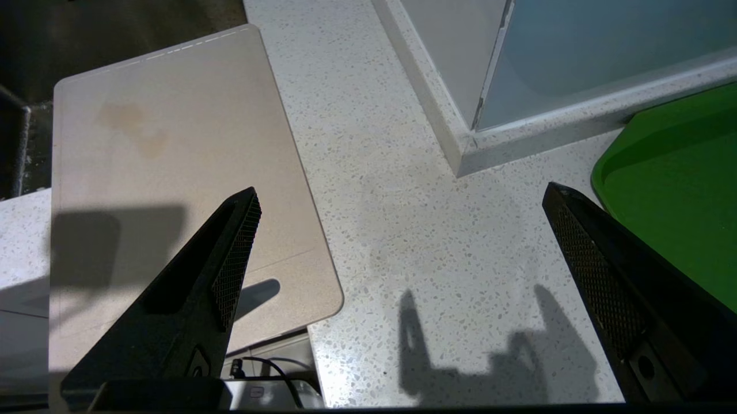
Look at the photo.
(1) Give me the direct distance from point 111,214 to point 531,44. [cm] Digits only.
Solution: 40.3
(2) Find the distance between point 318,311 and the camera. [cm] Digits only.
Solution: 31.1
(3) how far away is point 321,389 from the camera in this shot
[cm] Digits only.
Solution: 28.8
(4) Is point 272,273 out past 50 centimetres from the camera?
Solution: No
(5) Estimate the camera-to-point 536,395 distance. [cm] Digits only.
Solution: 27.6
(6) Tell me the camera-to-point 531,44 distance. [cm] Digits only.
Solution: 25.8
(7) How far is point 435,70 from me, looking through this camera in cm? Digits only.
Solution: 36.6
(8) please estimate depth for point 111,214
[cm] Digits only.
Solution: 36.6
